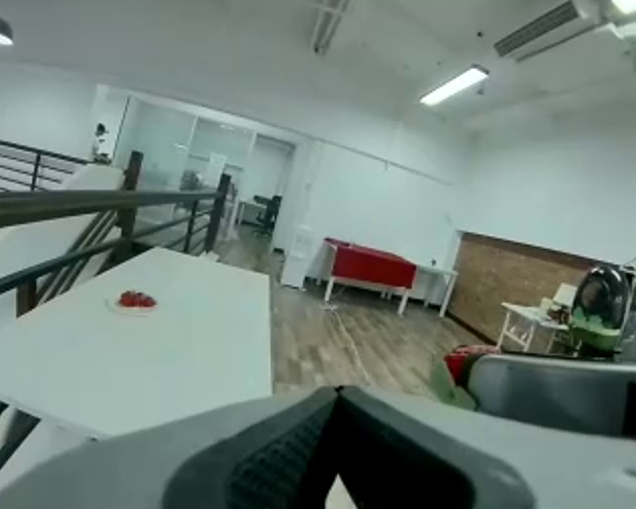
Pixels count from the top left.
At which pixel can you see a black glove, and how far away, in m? No black glove visible.
The plate or the spot at (378, 39): which one is nearer the camera? The plate.
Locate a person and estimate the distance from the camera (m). No person visible.
